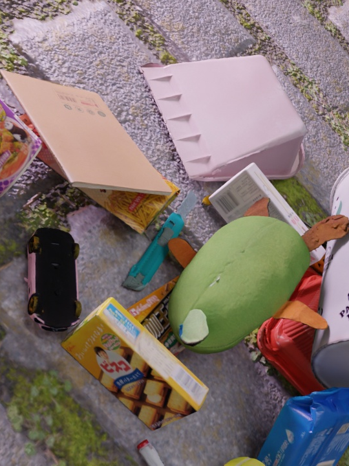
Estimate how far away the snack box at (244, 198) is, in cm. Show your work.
Endpoints: (237, 173), (313, 264)
Physical span ~ 16.1 cm
Span in the image = sqrt((313 - 237)**2 + (264 - 173)**2) = 119 px
Focal length ~ 590 px
Depth = focal length * physical span / span in the image = 590 * 16.1 / 119 = 79.8 cm
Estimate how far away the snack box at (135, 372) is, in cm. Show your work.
Endpoints: (84, 318), (188, 415)
Physical span ~ 14.5 cm
Span in the image = sqrt((188 - 84)**2 + (415 - 318)**2) = 142 px
Depth = focal length * physical span / span in the image = 590 * 14.5 / 142 = 60.2 cm
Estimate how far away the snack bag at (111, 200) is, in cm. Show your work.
Endpoints: (19, 116), (162, 212)
Physical span ~ 21.7 cm
Span in the image = sqrt((162 - 19)**2 + (212 - 116)**2) = 172 px
Depth = focal length * physical span / span in the image = 590 * 21.7 / 172 = 74.4 cm
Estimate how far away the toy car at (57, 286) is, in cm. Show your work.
Endpoints: (52, 228), (54, 331)
Physical span ~ 11.1 cm
Span in the image = sqrt((54 - 52)**2 + (331 - 228)**2) = 103 px
Depth = focal length * physical span / span in the image = 590 * 11.1 / 103 = 63.6 cm
